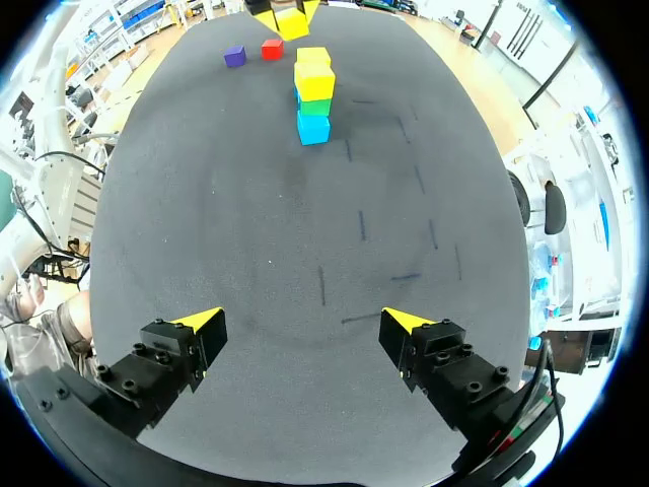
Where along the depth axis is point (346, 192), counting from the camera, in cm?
22
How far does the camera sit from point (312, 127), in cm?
21
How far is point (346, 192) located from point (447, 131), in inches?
8
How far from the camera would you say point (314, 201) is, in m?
0.21
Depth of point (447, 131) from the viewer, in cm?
24
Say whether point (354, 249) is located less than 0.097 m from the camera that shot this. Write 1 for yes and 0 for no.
0
